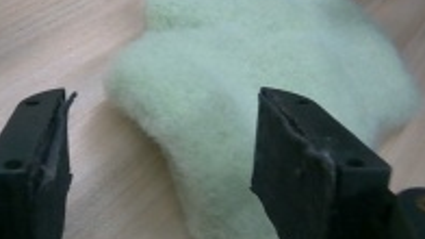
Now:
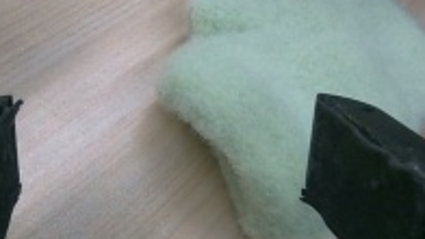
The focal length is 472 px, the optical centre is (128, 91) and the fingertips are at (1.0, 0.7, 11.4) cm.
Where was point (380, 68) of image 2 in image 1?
[337, 69]
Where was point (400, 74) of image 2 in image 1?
[357, 76]
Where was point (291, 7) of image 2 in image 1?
[249, 6]
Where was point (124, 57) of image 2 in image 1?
[76, 54]
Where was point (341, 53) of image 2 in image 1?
[297, 53]
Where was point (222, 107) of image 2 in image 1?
[168, 103]
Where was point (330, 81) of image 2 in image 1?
[284, 80]
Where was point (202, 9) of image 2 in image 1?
[157, 5]
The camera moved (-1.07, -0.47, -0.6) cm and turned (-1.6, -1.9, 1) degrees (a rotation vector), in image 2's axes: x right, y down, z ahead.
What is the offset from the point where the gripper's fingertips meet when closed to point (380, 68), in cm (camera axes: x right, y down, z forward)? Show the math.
In image 1: (337, 69)
Lens distortion: small
Without the rotation = (337, 69) rotated by (1.6, 1.9, -1) degrees = (356, 51)
Shift in x = 356 - 380 = -24 px
Pixels from centre = 356 - 128 = 228 px
Depth = (focal length * move right - pixels from centre * move ahead) / shift = (472 * (-1.07) - 228 * (-0.6)) / (-24) = (-505.04 - (-136.8)) / (-24) = -368.24 / (-24) = 15.3 cm
Right of the camera = (x - centre x) * depth / focal length = (380 - 128) * 15.3 / 472 = 8.2 cm
Down from the camera = (y - centre y) * depth / focal length = (68 - 91) * 15.3 / 472 = -0.7 cm
From the fingertips = (right, down, depth) - fingertips = (8.2, -0.7, 15.3) - (1.0, 0.7, 11.4) = (7.2, -1.4, 3.9) cm
Between the fingers? no
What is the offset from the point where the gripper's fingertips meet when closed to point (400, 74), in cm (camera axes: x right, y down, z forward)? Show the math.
In image 1: (357, 76)
Lens distortion: small
Without the rotation = (357, 76) rotated by (1.6, 1.9, -1) degrees = (377, 58)
Shift in x = 377 - 400 = -23 px
Pixels from centre = 377 - 128 = 249 px
Depth = (focal length * move right - pixels from centre * move ahead) / shift = (472 * (-1.07) - 249 * (-0.6)) / (-23) = (-505.04 - (-149.4)) / (-23) = -355.64 / (-23) = 15.5 cm
Right of the camera = (x - centre x) * depth / focal length = (400 - 128) * 15.5 / 472 = 8.9 cm
Down from the camera = (y - centre y) * depth / focal length = (74 - 91) * 15.5 / 472 = -0.6 cm
From the fingertips = (right, down, depth) - fingertips = (8.9, -0.6, 15.5) - (1.0, 0.7, 11.4) = (7.9, -1.3, 4.1) cm
Between the fingers? no
